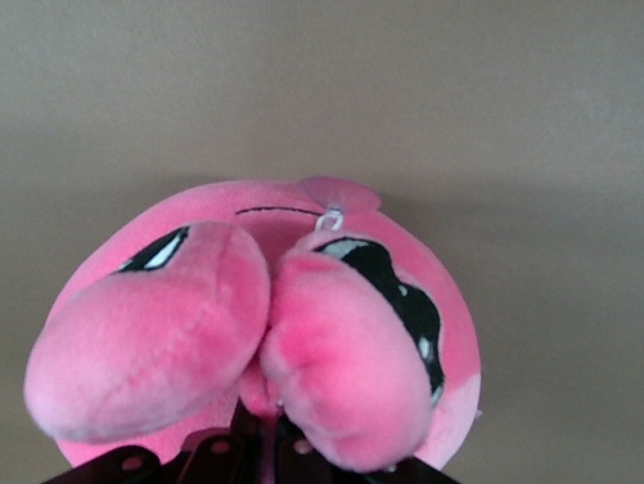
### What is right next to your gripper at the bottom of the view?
A plush toy

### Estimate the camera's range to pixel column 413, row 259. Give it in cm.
21.9

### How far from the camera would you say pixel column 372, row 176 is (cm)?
25.6

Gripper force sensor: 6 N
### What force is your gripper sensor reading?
My gripper force sensor reads 6 N.

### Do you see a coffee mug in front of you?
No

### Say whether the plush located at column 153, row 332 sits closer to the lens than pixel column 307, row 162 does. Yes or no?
yes

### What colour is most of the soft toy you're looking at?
Pink

